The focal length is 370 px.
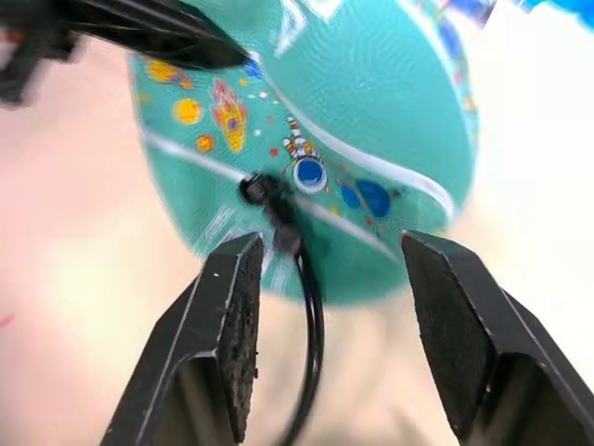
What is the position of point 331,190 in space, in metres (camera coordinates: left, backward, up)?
(-0.016, -0.167, 0.013)

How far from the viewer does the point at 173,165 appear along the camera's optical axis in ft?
0.600

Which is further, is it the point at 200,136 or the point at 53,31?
the point at 200,136

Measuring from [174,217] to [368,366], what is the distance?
129mm

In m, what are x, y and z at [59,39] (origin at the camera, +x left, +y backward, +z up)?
(0.092, -0.139, 0.070)

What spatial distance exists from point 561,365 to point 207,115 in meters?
0.167

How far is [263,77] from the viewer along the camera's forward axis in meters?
0.168

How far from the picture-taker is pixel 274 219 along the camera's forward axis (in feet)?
0.572

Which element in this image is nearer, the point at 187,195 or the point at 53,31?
the point at 53,31

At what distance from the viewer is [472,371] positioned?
0.064 meters

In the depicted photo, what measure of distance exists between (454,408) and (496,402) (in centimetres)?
1.2

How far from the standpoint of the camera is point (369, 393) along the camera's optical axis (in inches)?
7.49

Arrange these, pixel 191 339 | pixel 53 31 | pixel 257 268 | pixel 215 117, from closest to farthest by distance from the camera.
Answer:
pixel 191 339, pixel 257 268, pixel 53 31, pixel 215 117

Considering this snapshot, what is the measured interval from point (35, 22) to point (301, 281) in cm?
14.5

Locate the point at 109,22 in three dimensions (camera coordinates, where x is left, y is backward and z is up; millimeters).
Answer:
(76, -144, 79)

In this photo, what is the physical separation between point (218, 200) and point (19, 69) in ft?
0.304

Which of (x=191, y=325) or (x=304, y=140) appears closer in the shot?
(x=191, y=325)

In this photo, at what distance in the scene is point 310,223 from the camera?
0.173 meters

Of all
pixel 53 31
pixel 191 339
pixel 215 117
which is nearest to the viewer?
pixel 191 339

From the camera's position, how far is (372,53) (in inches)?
4.94

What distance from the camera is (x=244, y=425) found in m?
0.074

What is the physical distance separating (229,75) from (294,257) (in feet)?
0.300

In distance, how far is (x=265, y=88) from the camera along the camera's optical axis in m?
0.171
